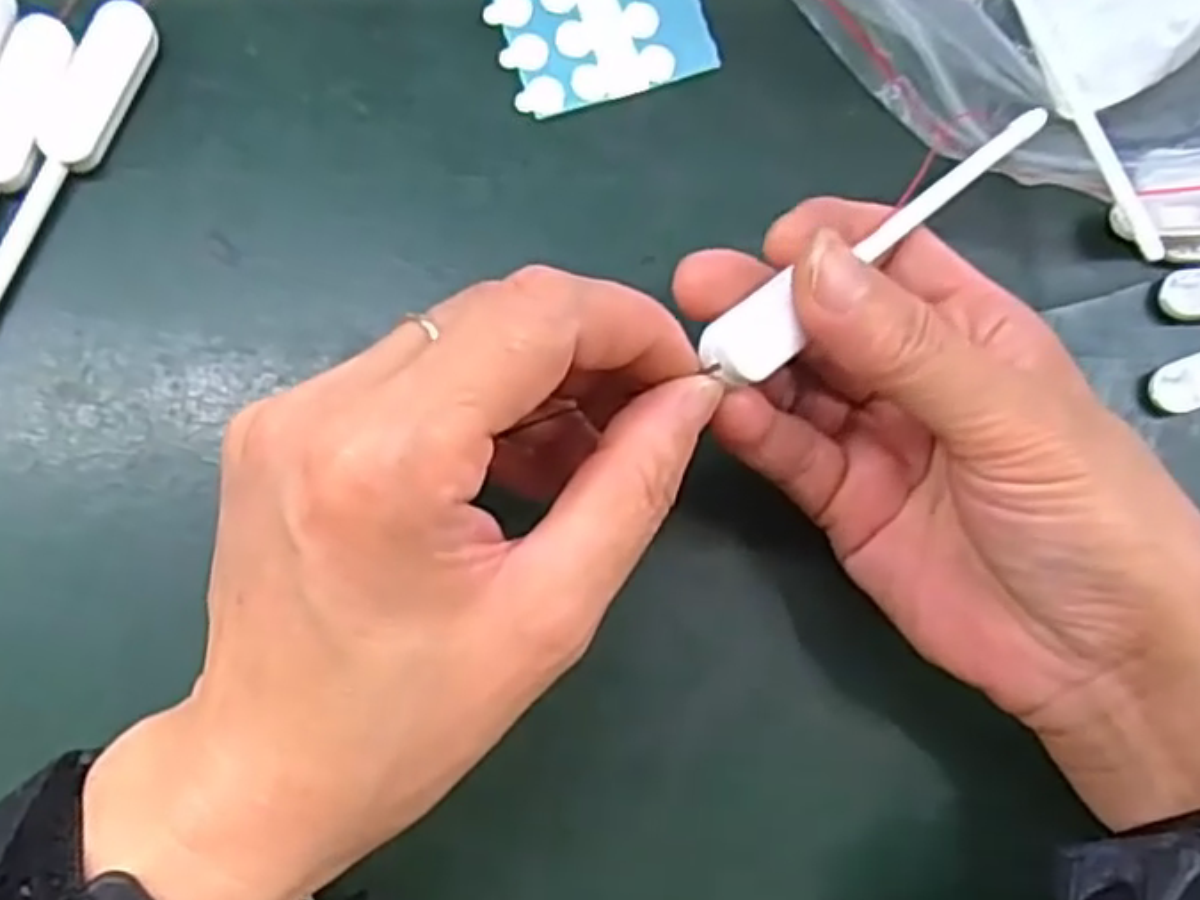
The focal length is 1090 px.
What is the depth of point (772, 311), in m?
0.258
